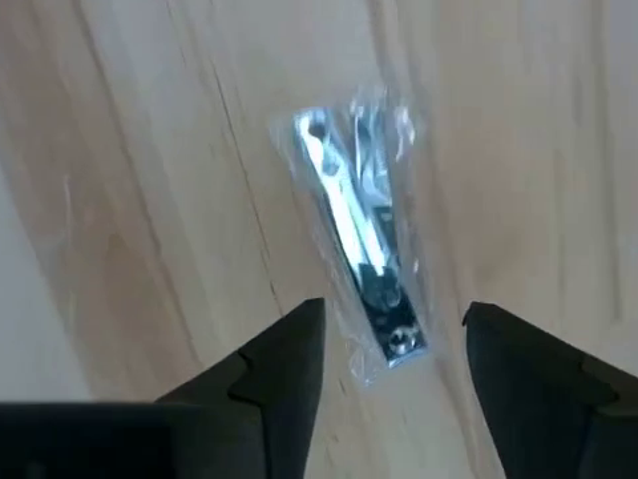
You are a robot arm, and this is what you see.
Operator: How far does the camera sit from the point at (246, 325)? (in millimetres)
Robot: About 144 millimetres.
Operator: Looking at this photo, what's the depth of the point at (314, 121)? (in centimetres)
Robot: About 13.3 centimetres.
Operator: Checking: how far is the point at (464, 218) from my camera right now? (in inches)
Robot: About 5.6 inches.
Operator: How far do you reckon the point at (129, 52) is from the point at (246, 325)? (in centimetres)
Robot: About 8.8 centimetres.
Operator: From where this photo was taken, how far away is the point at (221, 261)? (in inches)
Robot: About 5.5 inches.
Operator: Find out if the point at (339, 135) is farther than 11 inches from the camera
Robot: Nope.
